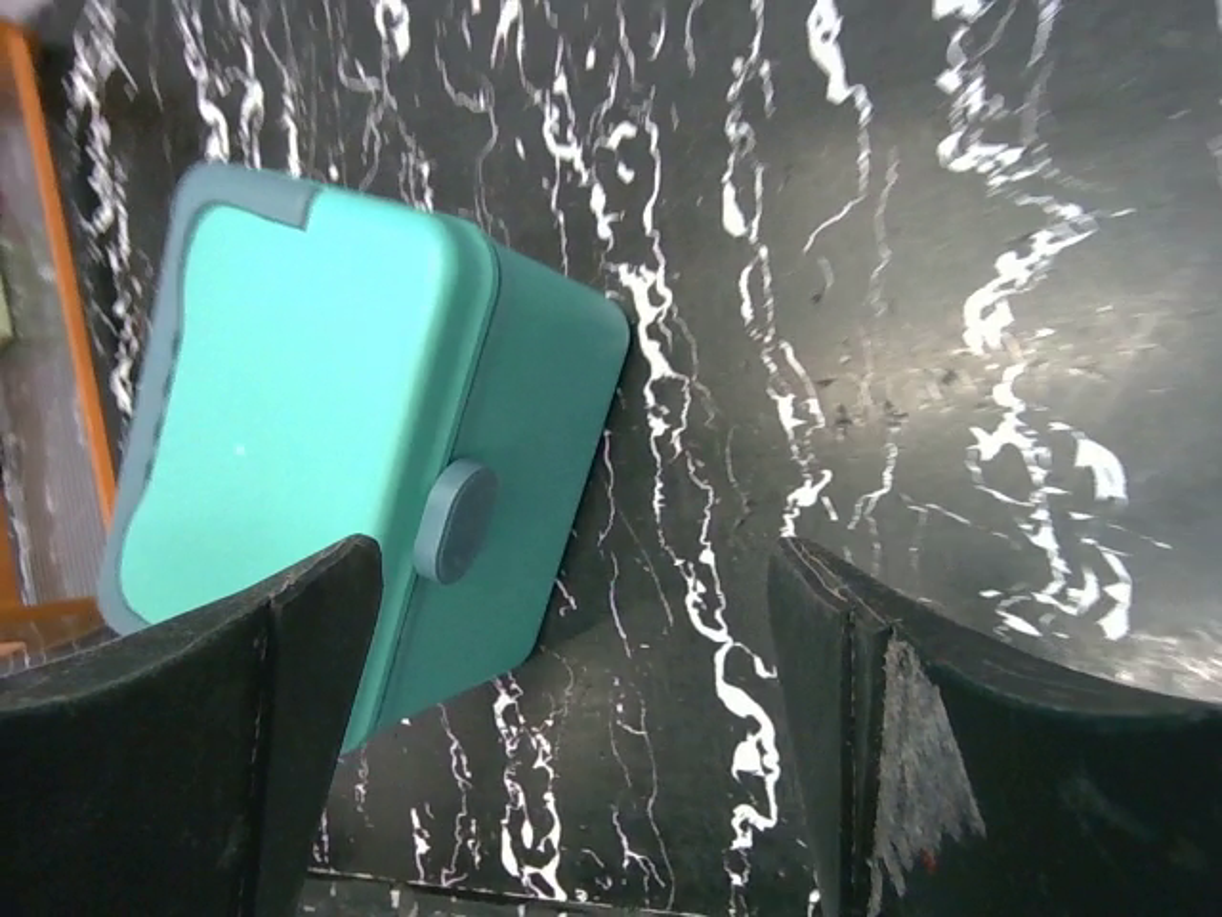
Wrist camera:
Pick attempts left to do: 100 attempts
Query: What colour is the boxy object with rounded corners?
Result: It is turquoise green with grey trim.
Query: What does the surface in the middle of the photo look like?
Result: It is a dark, marble-like surface with jagged white veins.
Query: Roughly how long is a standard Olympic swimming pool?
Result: An Olympic swimming pool is 50 metres long.
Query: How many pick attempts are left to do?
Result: There are 100 attempts left to do.
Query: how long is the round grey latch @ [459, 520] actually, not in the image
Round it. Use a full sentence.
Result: Measured end to end, the round grey latch @ [459, 520] is approximately 0.05 m.
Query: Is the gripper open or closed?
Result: It is open.
